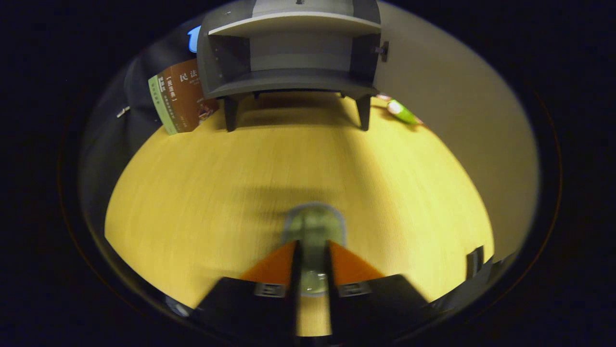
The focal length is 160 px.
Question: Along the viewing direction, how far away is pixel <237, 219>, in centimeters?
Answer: 20.8

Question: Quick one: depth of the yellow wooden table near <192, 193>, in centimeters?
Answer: 23.2

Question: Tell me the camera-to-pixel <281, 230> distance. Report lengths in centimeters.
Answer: 20.0

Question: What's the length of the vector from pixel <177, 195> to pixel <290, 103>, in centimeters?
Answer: 45.0

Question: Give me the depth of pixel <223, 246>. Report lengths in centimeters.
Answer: 17.8

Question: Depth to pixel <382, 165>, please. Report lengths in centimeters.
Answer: 28.8

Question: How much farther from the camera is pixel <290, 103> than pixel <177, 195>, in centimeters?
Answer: 24.4

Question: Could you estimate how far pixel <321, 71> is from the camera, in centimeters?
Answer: 37.6

